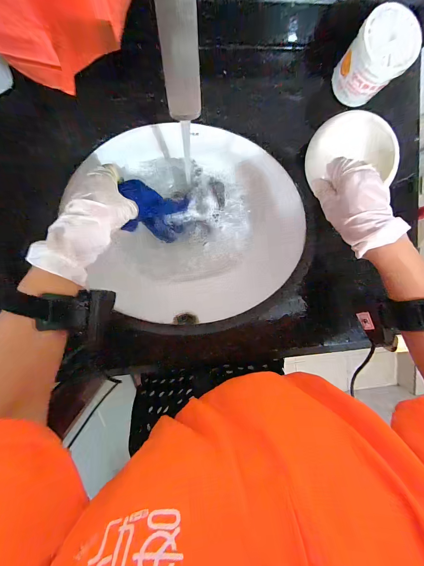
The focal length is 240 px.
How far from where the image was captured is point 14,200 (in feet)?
1.290

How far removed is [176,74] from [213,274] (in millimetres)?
323

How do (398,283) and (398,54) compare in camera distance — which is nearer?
(398,283)

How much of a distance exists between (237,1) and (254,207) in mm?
271

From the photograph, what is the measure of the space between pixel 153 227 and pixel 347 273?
348mm

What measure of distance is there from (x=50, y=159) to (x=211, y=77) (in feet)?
0.928

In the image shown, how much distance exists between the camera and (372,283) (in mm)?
325

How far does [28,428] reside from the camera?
21.2cm

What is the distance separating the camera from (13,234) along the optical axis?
39.9 centimetres

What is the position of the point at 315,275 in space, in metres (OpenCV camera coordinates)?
(0.169, -0.012, 0.394)

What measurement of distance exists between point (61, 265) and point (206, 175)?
1.088ft

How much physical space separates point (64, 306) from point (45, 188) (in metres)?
0.264

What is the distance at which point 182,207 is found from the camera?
18.79 inches

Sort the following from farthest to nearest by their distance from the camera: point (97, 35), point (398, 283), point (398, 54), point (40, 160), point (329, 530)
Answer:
1. point (40, 160)
2. point (398, 54)
3. point (398, 283)
4. point (329, 530)
5. point (97, 35)

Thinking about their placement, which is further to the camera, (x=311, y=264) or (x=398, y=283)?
(x=311, y=264)

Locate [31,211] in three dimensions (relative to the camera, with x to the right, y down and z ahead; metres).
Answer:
(-0.297, -0.118, 0.413)

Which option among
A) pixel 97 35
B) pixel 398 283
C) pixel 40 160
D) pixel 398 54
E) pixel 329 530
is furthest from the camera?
pixel 40 160

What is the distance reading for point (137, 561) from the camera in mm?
135

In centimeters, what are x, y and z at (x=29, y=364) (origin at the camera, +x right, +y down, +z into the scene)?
(-16.8, 7.5, 22.5)

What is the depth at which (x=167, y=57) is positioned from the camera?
0.816 ft

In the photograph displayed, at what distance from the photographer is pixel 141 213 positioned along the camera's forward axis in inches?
18.29

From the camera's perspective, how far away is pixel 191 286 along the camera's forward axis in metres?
0.506

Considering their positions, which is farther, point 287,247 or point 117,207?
point 287,247
